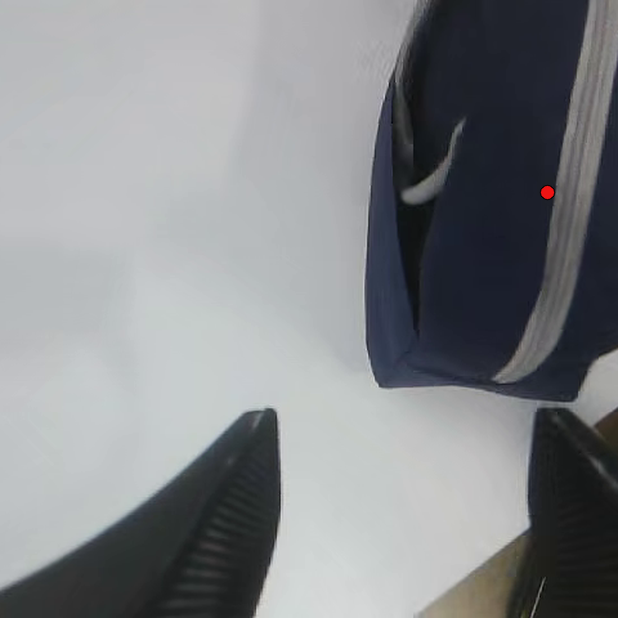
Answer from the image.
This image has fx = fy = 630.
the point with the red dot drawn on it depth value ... 26cm
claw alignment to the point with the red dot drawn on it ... right: 6cm and up: 2cm
